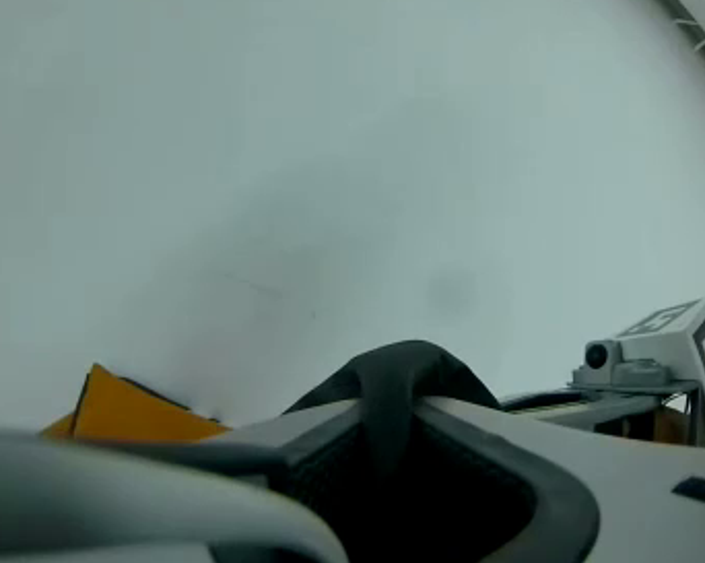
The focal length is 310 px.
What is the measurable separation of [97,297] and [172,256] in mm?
191

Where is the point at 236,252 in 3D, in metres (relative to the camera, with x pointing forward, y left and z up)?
(0.587, 0.225, 0.053)

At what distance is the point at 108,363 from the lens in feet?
1.84

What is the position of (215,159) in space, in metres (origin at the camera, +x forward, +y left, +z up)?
(0.566, 0.275, 0.235)

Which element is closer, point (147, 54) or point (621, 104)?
point (147, 54)

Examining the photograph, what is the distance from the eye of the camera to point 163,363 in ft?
1.89

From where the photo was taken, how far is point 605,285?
71.5cm

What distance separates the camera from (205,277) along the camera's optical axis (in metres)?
0.58

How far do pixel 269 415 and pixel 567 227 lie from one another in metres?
0.83

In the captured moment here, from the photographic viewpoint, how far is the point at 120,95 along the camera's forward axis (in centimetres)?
52.2

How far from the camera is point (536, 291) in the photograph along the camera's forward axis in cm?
67.9

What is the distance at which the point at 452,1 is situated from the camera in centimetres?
58.4

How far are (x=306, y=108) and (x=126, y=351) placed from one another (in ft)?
2.01

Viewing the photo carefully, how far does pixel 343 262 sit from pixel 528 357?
50.0cm

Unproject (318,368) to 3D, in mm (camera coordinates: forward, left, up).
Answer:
(620, 69, -174)

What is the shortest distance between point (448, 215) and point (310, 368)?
42.8 cm

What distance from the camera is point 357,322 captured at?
0.62 metres

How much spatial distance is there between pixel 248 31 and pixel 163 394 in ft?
2.56

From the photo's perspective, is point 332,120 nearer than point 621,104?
Yes

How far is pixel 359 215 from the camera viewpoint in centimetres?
61.2
